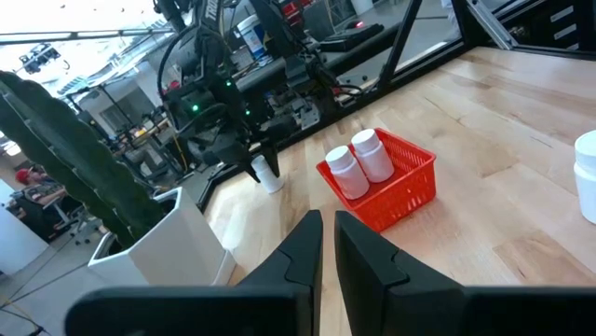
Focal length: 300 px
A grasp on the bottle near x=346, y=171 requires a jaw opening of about 0.037 m.
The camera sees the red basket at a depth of 0.344 m.
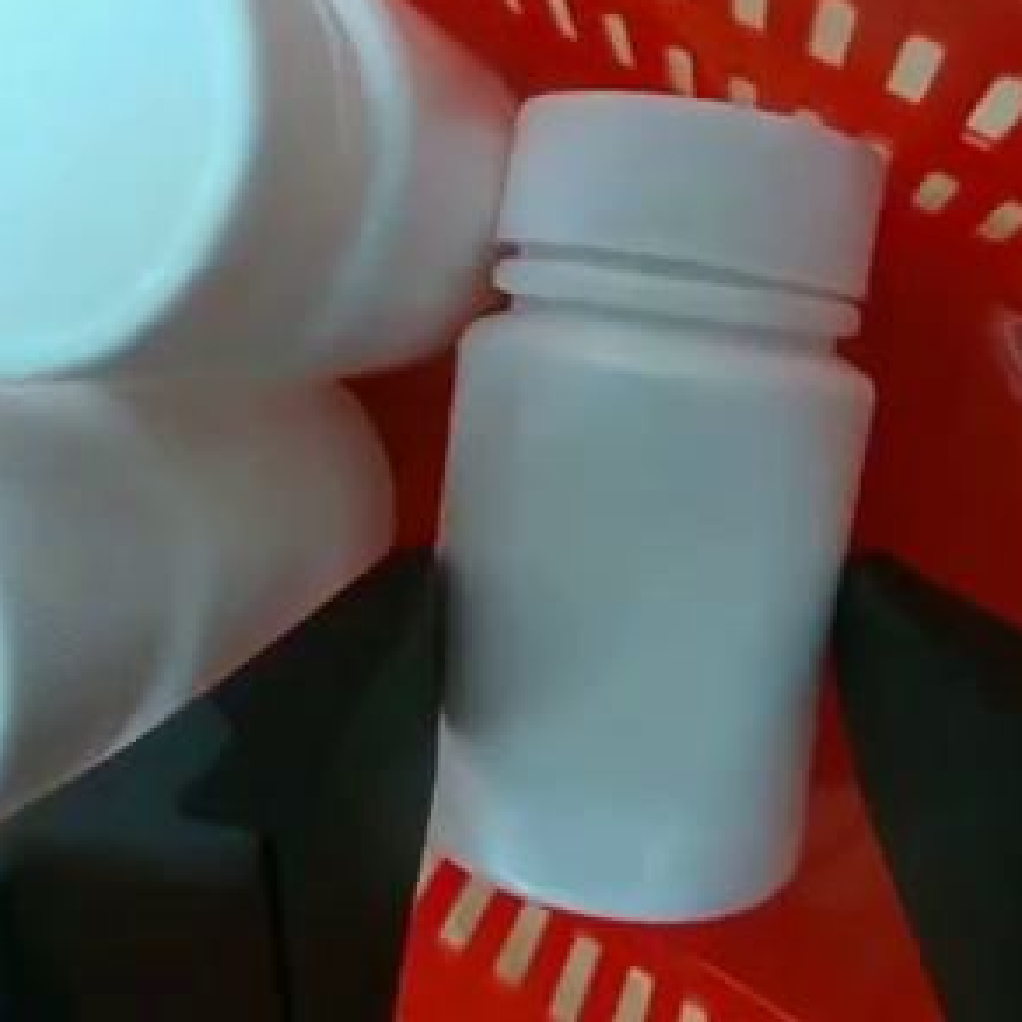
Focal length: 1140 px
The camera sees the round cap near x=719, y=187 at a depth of 0.094 m.
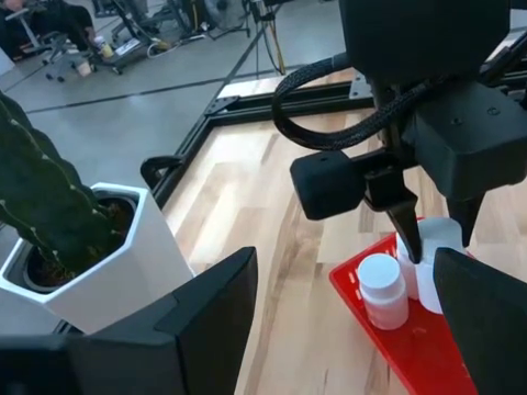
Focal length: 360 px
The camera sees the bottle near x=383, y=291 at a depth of 0.301 m.
